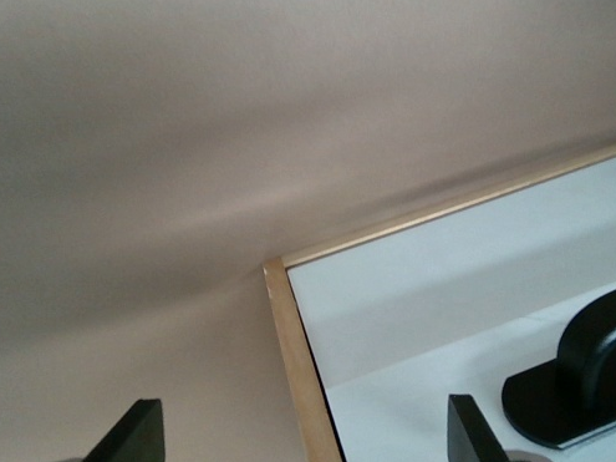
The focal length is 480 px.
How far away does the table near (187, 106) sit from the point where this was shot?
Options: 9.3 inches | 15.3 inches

9.3 inches

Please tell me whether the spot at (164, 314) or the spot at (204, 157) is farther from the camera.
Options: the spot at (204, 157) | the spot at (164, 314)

the spot at (164, 314)

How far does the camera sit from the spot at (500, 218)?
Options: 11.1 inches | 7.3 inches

11.1 inches

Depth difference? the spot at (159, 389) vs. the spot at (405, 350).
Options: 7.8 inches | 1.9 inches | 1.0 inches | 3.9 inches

3.9 inches

